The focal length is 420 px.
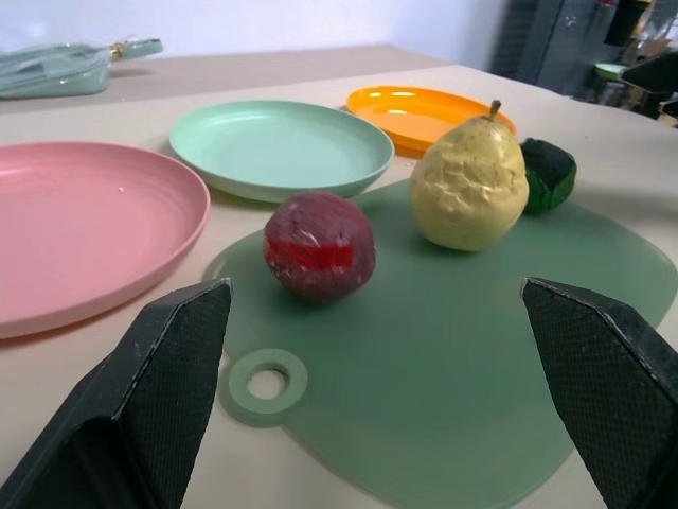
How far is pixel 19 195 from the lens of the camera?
28.3 cm

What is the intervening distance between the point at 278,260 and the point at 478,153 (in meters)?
0.131

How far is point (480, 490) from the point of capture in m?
0.155

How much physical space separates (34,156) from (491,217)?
1.066 ft

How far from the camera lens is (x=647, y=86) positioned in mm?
242

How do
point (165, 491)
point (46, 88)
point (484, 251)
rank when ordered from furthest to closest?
1. point (46, 88)
2. point (484, 251)
3. point (165, 491)

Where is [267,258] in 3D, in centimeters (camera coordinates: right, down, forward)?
(-3.6, 0.1, 21.4)

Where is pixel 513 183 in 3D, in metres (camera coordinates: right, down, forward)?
(0.102, -0.042, 0.244)

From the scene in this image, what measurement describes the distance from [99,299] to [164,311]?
0.480 ft

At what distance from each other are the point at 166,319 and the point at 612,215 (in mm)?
396

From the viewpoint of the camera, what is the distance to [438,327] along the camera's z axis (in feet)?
0.736

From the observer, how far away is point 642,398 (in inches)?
2.43

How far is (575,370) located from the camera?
0.079 metres

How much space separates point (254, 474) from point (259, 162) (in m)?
0.271

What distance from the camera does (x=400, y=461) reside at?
0.530 ft

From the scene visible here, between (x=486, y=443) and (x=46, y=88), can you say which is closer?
(x=486, y=443)

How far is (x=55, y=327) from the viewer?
0.632ft

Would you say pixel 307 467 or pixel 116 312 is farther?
pixel 116 312

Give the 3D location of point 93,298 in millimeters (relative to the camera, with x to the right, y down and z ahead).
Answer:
(-114, 20, 192)

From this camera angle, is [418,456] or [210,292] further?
[418,456]

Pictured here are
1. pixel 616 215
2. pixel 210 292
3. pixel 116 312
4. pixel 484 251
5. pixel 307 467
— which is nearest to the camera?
pixel 210 292

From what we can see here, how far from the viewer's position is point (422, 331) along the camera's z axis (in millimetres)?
220

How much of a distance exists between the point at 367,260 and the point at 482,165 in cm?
9.0
